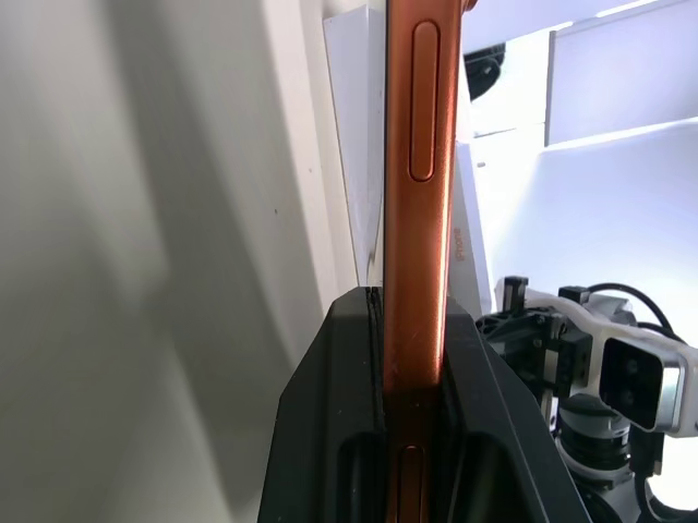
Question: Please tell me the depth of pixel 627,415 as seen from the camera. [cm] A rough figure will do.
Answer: 23 centimeters

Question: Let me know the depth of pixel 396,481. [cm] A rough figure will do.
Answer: 7 centimeters

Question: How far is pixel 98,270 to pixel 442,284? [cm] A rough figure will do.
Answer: 7 centimeters

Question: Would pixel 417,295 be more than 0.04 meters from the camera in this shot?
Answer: yes

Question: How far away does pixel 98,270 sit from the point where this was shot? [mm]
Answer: 85 millimeters

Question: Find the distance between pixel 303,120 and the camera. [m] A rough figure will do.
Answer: 0.20 meters

